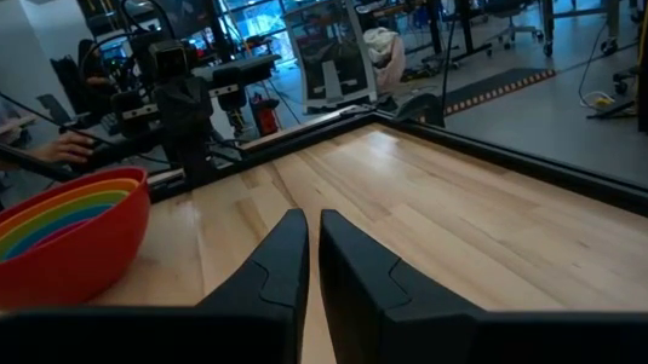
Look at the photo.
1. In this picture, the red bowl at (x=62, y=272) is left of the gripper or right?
Left.
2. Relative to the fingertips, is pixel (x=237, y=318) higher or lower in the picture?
Lower.
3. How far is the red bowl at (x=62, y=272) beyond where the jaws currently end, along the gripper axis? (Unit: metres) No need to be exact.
0.25 m.
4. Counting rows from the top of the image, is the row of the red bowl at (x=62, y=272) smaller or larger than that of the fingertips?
Larger.
